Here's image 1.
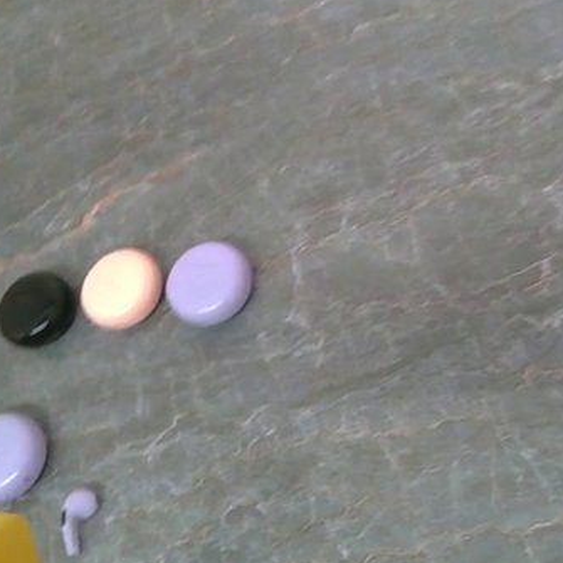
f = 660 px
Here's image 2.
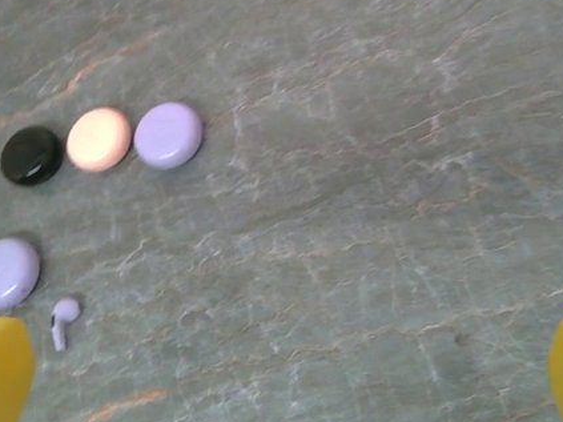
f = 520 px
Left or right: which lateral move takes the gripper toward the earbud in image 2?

Left

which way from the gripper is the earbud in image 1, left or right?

Left

